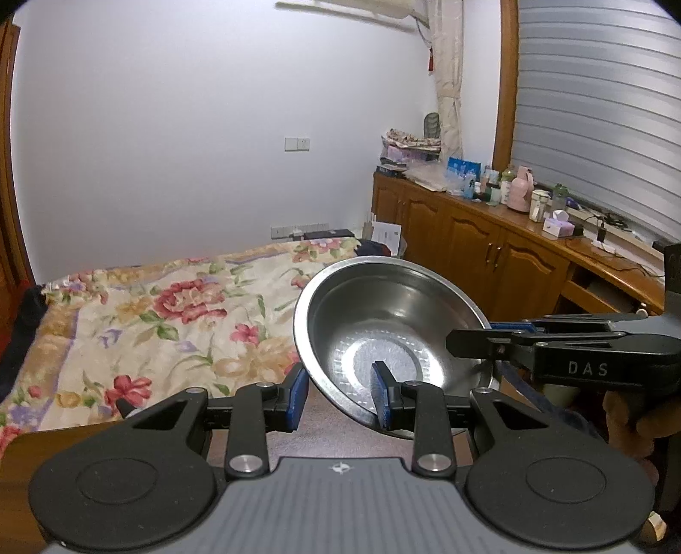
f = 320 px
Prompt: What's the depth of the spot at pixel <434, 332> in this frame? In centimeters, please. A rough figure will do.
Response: Depth: 21cm.

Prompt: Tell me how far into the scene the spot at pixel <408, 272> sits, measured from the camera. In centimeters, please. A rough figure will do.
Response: Its depth is about 22cm.

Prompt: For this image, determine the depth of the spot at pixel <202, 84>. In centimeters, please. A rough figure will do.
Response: Its depth is about 152cm.

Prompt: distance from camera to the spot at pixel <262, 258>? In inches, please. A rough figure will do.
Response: 52in.

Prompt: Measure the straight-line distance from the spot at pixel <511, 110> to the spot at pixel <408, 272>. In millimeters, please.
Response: Close to 1932mm.

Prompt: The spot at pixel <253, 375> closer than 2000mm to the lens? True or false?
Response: True

